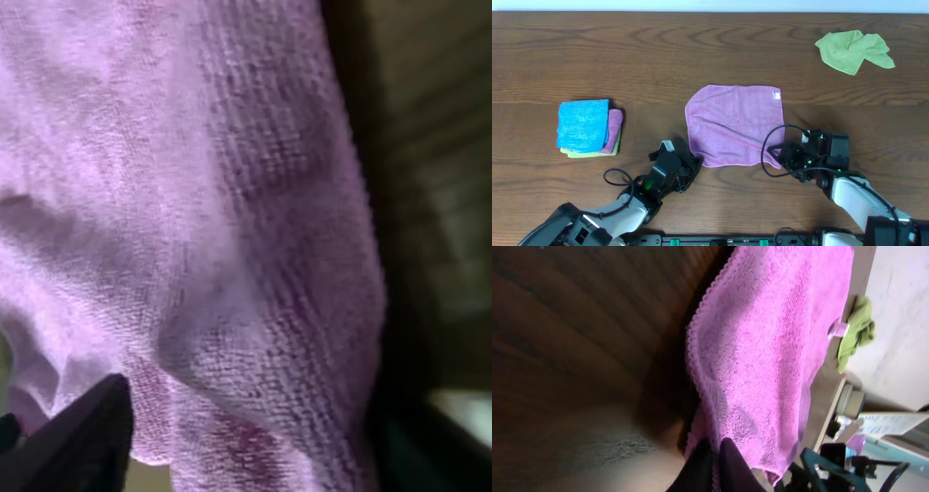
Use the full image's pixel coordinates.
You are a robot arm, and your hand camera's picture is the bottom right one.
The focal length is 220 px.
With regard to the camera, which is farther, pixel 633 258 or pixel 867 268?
pixel 867 268

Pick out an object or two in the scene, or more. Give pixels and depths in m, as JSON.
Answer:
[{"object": "cloth", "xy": [766, 348], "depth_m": 0.153}]

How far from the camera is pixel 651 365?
0.088 m

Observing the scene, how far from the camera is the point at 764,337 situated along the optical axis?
14.5cm

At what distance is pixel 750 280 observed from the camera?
0.106 meters

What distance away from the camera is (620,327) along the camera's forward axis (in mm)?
72

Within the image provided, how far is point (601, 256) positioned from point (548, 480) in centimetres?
7.0

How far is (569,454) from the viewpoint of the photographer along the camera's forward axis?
0.072m

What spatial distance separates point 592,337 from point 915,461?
8.645 feet

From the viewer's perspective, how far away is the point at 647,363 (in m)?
0.085

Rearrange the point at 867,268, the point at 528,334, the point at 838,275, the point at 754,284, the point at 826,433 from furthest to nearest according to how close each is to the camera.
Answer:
the point at 826,433
the point at 867,268
the point at 838,275
the point at 754,284
the point at 528,334

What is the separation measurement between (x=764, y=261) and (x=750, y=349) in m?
0.050

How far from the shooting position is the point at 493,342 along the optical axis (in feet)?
0.161

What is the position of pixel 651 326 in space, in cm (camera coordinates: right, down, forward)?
(-2.2, -1.6, 8.1)

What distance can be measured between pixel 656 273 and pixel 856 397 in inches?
54.72

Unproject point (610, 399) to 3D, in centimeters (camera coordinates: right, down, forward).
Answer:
(-3.6, 1.0, 7.8)

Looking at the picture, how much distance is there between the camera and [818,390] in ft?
1.592

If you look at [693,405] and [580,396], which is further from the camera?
[693,405]
